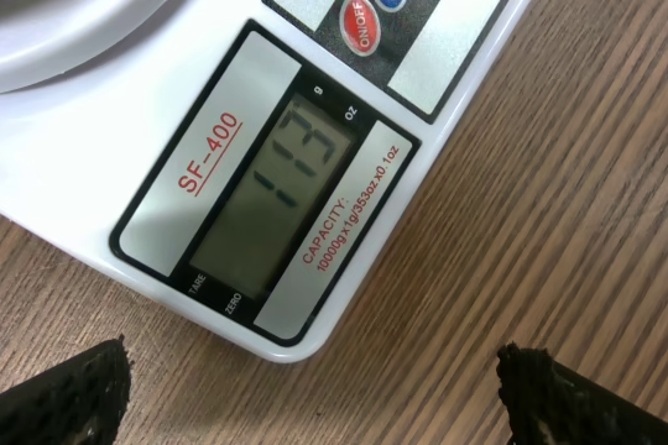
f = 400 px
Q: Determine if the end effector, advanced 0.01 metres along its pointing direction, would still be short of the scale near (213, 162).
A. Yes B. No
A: A. Yes
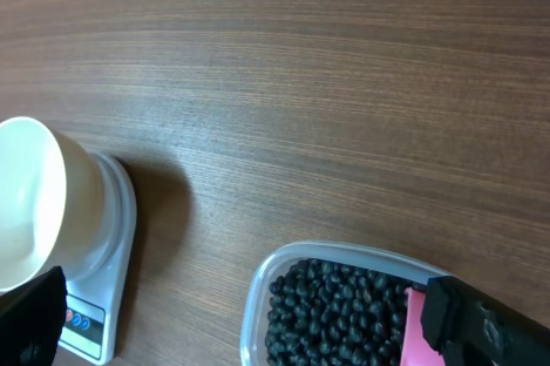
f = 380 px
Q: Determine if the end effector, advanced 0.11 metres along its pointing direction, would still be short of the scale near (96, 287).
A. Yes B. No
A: A. Yes
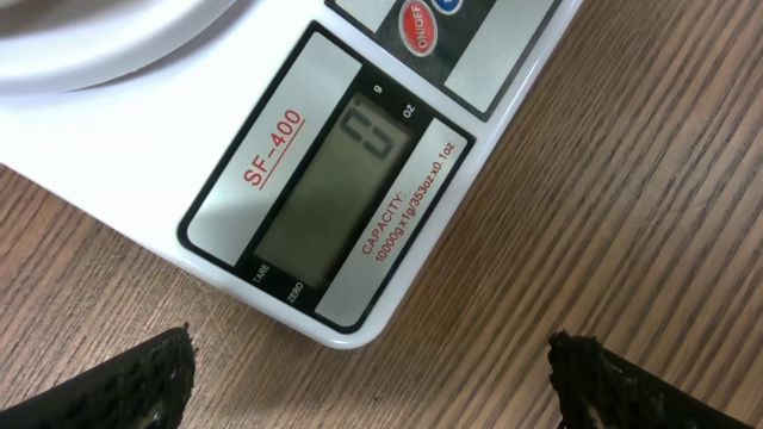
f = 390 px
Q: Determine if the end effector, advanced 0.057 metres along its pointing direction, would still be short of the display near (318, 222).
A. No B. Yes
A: A. No
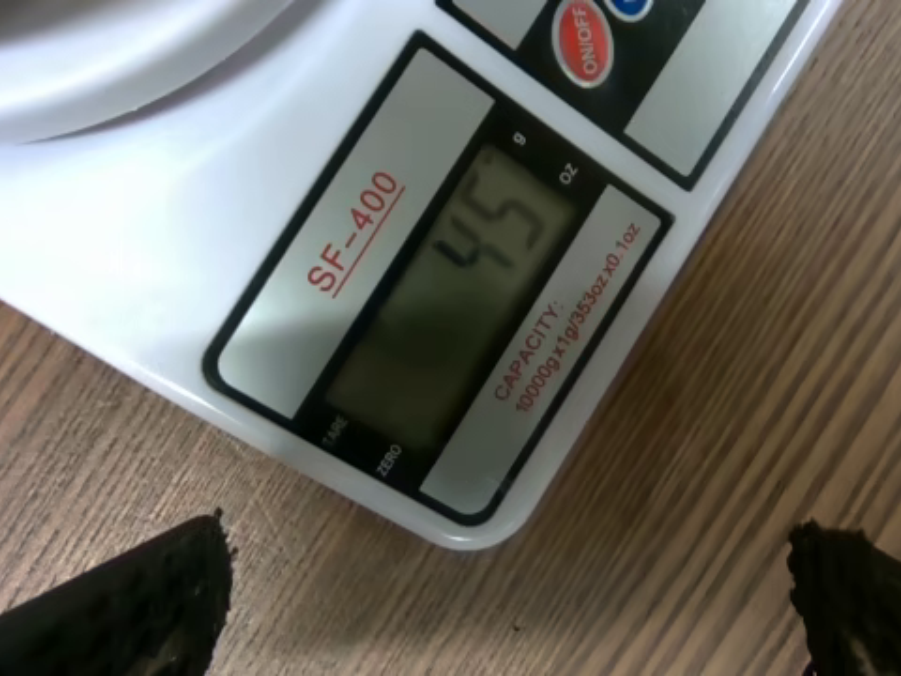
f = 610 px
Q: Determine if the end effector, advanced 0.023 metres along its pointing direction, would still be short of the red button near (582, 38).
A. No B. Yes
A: B. Yes
